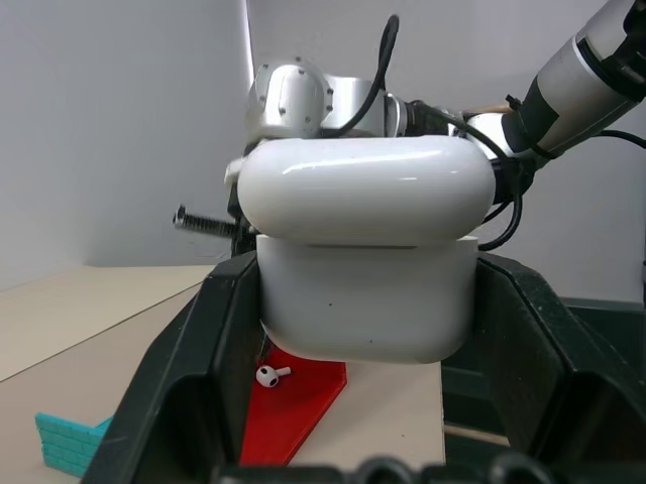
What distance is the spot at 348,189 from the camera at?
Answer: 73 millimeters
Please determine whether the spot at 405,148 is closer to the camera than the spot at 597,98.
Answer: Yes
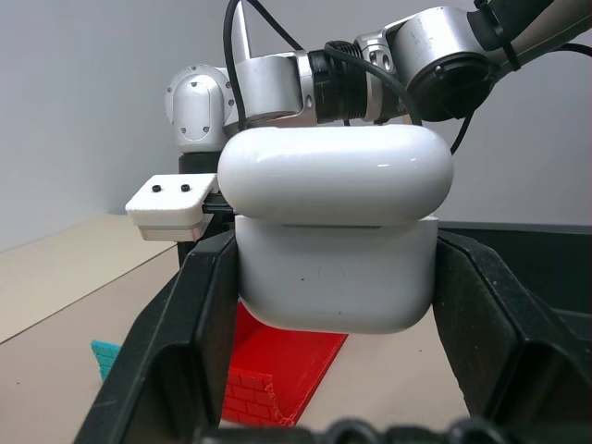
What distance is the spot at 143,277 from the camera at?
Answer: 476 millimeters
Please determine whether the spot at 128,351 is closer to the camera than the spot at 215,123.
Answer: Yes
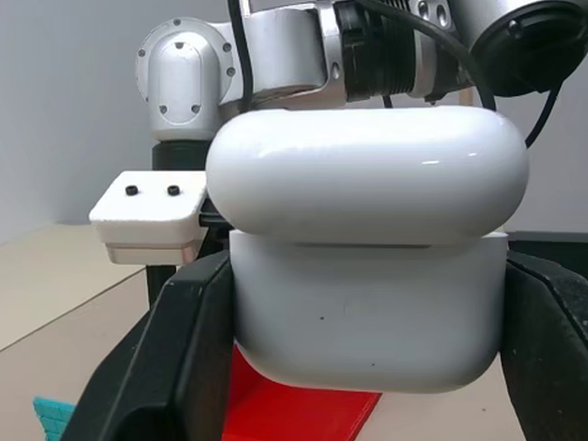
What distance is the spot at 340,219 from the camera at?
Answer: 77 millimeters
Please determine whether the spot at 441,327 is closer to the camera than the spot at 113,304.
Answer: Yes
